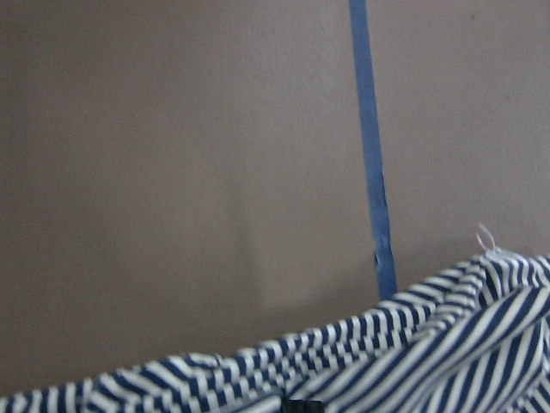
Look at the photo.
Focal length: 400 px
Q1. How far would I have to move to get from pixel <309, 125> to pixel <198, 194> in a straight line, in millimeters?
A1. I get 65 mm.

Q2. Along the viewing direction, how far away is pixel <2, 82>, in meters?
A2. 0.169 m, roughly.

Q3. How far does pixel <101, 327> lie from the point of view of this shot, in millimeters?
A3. Somewhere near 166 mm.

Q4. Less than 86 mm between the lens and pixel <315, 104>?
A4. No

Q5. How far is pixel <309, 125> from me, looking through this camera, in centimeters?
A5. Roughly 19.8 cm from the viewpoint.

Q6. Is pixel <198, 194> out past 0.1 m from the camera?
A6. Yes

